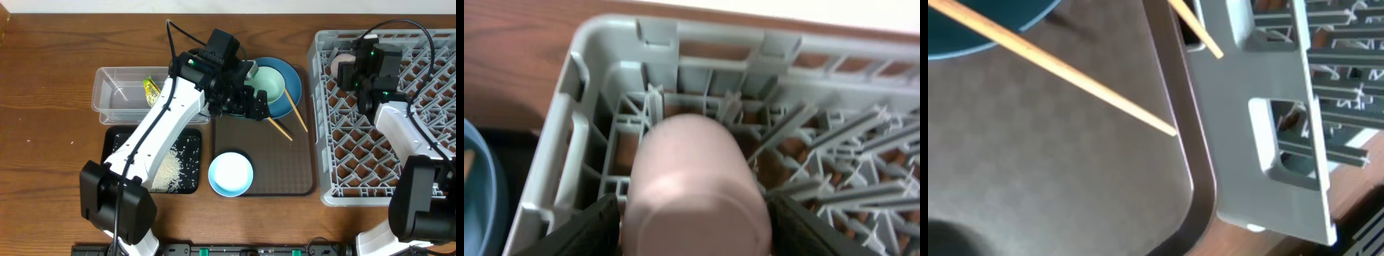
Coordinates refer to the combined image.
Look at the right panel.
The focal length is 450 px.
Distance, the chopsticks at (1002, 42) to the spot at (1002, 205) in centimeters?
I get 11.7 centimetres.
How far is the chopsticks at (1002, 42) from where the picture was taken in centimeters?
That's 19.5 centimetres.
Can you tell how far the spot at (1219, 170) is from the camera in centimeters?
Close to 36.5 centimetres.
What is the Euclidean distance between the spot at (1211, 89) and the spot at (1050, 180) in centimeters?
Estimated: 12.9 centimetres.
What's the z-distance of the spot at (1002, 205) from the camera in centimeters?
26.8 centimetres, roughly.
